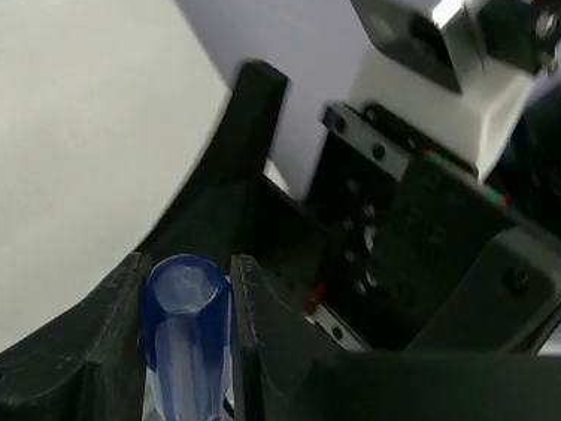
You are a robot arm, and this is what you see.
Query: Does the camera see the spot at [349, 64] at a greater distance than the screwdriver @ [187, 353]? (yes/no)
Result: Yes.
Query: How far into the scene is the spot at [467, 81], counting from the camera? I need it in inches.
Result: Somewhere near 7.4in.
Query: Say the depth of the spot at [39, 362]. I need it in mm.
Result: Around 77mm.
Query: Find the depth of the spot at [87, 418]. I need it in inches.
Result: 2.9in or so.
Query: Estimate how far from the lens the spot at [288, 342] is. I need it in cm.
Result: Maybe 8.8cm.
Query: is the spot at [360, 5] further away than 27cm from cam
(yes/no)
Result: No.
